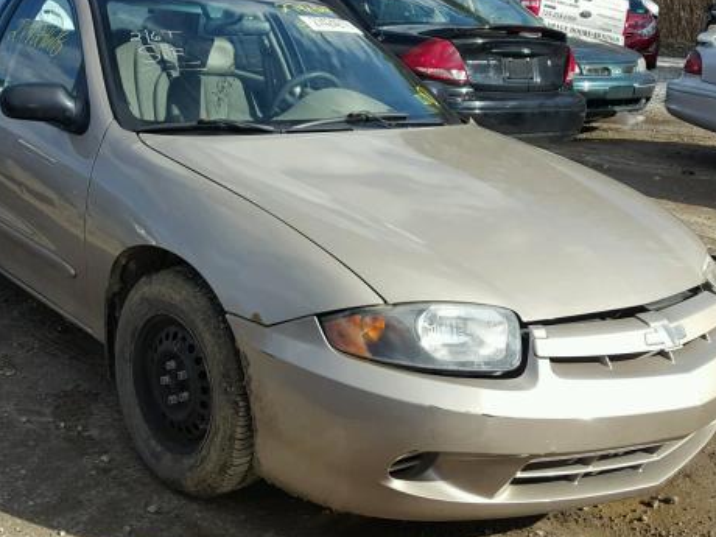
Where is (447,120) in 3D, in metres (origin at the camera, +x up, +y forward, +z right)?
(0.60, 3.80, 0.36)

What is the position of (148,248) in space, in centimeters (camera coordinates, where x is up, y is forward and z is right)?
(6, 278, -63)

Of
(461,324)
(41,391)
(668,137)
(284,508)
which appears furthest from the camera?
(668,137)

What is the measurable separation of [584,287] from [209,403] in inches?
42.3

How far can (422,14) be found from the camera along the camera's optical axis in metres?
7.59

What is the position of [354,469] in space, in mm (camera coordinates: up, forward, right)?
(-493, 2330, -11)

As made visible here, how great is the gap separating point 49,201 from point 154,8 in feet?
2.87

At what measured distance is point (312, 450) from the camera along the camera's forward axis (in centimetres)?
236

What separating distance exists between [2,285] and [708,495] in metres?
3.28

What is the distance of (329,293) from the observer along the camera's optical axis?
233 cm

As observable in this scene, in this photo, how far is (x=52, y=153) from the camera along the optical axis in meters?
3.19

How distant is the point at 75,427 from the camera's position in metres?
3.22

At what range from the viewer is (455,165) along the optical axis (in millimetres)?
3179

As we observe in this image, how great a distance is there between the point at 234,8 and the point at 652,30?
12.1 meters

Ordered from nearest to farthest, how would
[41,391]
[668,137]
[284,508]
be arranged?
[284,508]
[41,391]
[668,137]

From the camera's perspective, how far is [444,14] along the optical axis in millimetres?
7680

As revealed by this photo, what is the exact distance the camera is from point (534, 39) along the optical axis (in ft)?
23.0

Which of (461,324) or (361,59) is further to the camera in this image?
(361,59)

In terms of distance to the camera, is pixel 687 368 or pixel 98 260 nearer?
pixel 687 368

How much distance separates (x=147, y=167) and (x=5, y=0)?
1.57 meters

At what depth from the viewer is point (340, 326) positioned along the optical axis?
7.56 ft

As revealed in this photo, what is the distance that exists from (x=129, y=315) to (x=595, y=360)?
137 centimetres

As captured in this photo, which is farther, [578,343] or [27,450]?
[27,450]
